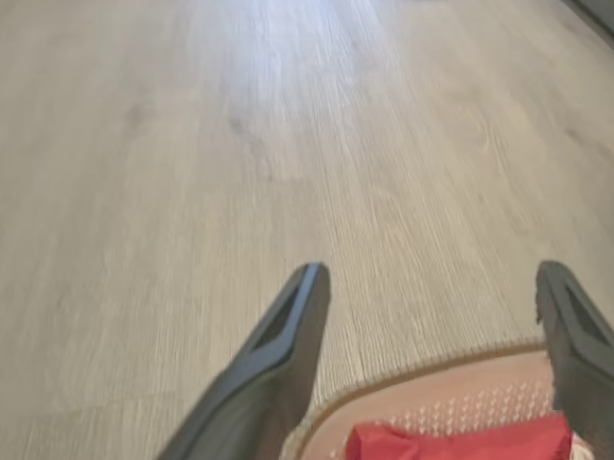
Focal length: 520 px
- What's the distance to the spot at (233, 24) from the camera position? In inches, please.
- 47 inches
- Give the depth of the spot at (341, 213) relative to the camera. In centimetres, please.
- 73 centimetres
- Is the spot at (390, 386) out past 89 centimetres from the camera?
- Nope
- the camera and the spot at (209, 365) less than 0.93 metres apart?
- Yep
